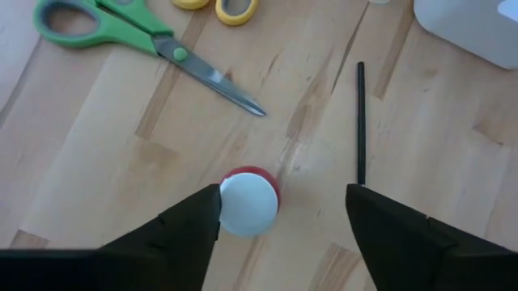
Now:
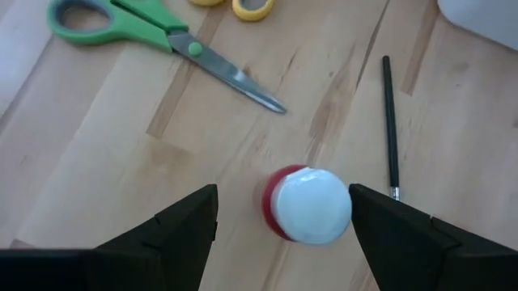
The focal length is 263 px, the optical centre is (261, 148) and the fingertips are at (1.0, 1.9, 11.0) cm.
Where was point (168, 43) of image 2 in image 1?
[154, 48]
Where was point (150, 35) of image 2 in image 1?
[136, 40]
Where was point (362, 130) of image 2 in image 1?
[335, 131]
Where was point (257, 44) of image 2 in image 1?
[240, 48]
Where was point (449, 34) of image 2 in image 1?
[422, 41]
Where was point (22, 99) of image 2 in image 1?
[16, 99]
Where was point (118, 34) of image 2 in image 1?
[105, 38]
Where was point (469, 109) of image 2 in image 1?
[434, 113]
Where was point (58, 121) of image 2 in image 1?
[51, 122]
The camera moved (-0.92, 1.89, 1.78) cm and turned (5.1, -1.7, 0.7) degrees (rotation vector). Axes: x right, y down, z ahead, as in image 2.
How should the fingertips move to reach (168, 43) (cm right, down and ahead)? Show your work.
Same point in image 1: (154, 48)
Lens distortion: small
With the camera's turn undone = (154, 48) rotated by (-5.1, 1.7, -0.7) degrees = (165, 76)
Parallax in y = 76 - 43 = 33 px
Pixels from centre = 76 - 148 = -72 px
Depth = (focal length · move down - pixels from centre · move ahead) / parallax = (263 · 1.89 - (-72) · 1.78) / 33 = (497.07 - (-128.16)) / 33 = 625.23 / 33 = 18.9 cm
Right of the camera = (x - centre x) · depth / focal length = (168 - 261) · 18.9 / 263 = -6.7 cm
Down from the camera = (y - centre y) · depth / focal length = (43 - 148) · 18.9 / 263 = -7.5 cm
Offset = (right, down, depth) - fingertips = (-6.7, -7.5, 18.9) - (1.0, 1.9, 11.0) = (-7.7, -9.4, 7.9) cm
Is that point where the fingertips would close? no
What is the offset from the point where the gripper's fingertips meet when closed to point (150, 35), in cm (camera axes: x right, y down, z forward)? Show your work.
Same point in image 1: (136, 40)
Lens distortion: small
With the camera's turn undone = (136, 40) rotated by (-5.1, 1.7, -0.7) degrees = (148, 69)
Parallax in y = 69 - 35 = 34 px
Pixels from centre = 69 - 148 = -79 px
Depth = (focal length · move down - pixels from centre · move ahead) / parallax = (263 · 1.89 - (-79) · 1.78) / 34 = (497.07 - (-140.62)) / 34 = 637.69 / 34 = 18.8 cm
Right of the camera = (x - centre x) · depth / focal length = (150 - 261) · 18.8 / 263 = -7.9 cm
Down from the camera = (y - centre y) · depth / focal length = (35 - 148) · 18.8 / 263 = -8.1 cm
Offset = (right, down, depth) - fingertips = (-7.9, -8.1, 18.8) - (1.0, 1.9, 11.0) = (-8.9, -10.0, 7.8) cm
Is that point where the fingertips would close? no
